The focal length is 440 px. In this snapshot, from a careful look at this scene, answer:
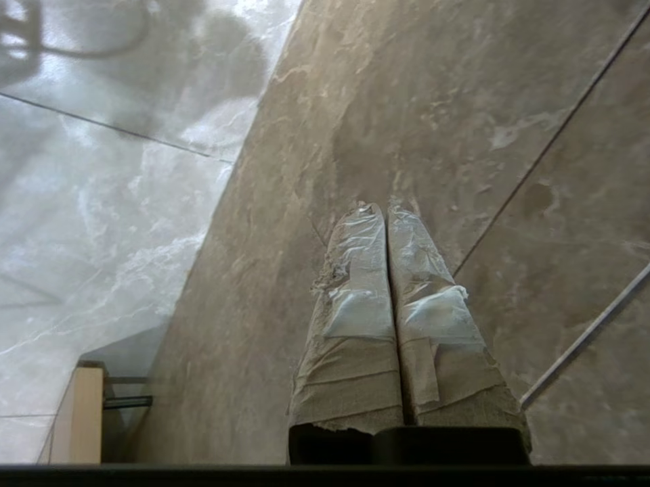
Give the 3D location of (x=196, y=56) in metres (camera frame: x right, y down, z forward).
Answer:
(-0.160, -0.234, 0.550)

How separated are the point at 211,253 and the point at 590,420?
1.882ft

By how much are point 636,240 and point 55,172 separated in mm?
637

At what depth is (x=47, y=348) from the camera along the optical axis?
0.735m

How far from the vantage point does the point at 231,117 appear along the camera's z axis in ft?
2.020

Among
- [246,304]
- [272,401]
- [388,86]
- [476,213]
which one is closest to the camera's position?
[476,213]

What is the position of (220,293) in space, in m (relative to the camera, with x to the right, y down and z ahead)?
(-0.147, 0.070, 0.622)

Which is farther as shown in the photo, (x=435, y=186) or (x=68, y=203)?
(x=68, y=203)

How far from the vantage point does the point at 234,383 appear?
53.4 centimetres

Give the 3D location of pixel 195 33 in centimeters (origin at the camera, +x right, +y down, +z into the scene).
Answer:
(-15.7, -25.6, 53.4)

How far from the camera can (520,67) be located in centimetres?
26.6

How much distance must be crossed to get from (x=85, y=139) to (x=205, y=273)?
0.248m

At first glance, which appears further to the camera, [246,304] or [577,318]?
[246,304]

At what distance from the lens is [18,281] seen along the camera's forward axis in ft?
2.137

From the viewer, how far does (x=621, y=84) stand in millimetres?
214

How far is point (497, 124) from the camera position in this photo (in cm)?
27.5

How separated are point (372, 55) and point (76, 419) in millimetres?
683

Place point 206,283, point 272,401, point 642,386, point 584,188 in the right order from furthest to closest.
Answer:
point 206,283 > point 272,401 > point 584,188 > point 642,386

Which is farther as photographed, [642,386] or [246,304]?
[246,304]

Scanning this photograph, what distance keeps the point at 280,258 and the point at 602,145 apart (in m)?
0.343

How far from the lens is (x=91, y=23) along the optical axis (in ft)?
1.620

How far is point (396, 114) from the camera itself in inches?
14.28

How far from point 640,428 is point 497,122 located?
0.187 m
